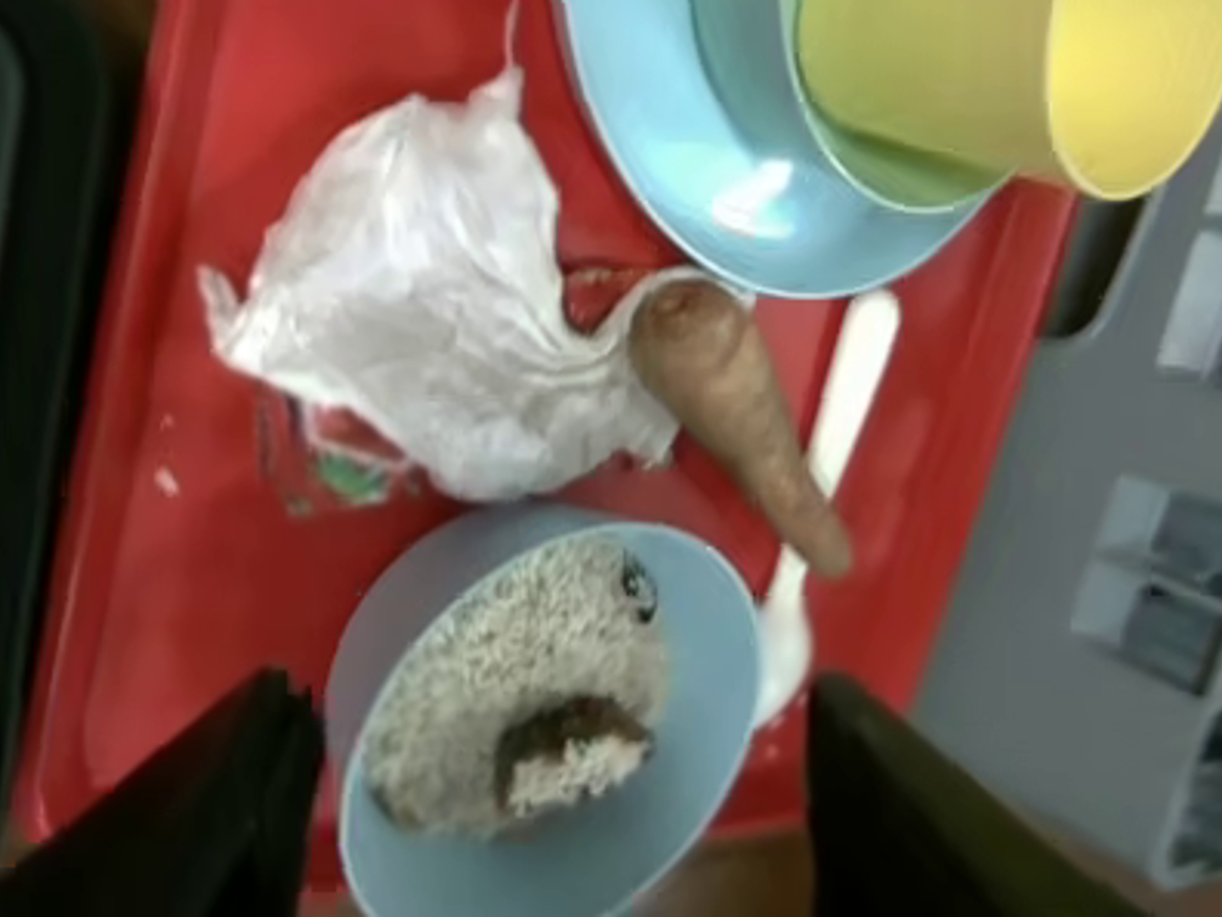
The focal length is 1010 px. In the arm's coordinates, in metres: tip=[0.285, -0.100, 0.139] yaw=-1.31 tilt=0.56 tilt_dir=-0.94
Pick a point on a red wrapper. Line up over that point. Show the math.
Red wrapper: at (316, 461)
Spot straight below the gripper: (212, 359)
Gap right in the image ≈ 0.023 m
Gap up in the image ≈ -0.028 m
Image right, in the arm's axes = (cos(yaw), sin(yaw)) = (cos(-1.31), sin(-1.31)) = (0.258, -0.966)
Image up, in the arm's axes = (-sin(yaw), cos(yaw)) = (0.966, 0.258)
Move = gap right × image right + gap up × image up = 0.023 × (0.258, -0.966) + (-0.028) × (0.966, 0.258) = (-0.021, -0.029) m
Target = tip + move = (0.285, -0.100) + (-0.021, -0.029) = (0.264, -0.129) m
Length of the move = √((-0.021)² + (-0.029)²) = 0.036 m
Lined up to begin with (within 0.02 m)? 0.036 ≥ 0.02, so no
